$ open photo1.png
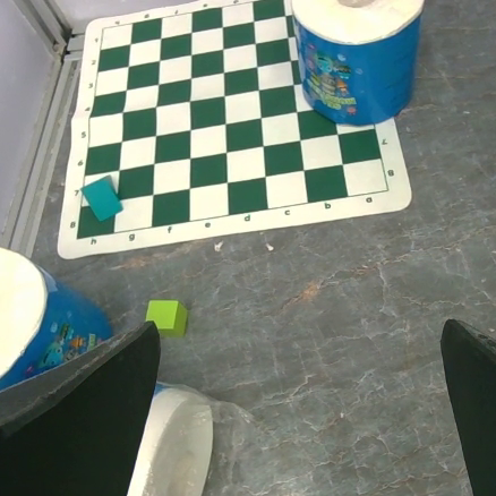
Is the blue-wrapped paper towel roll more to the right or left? right
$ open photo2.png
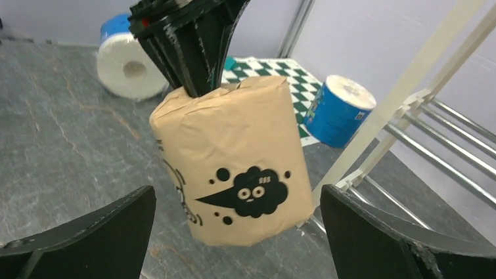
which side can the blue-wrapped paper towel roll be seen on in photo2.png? right
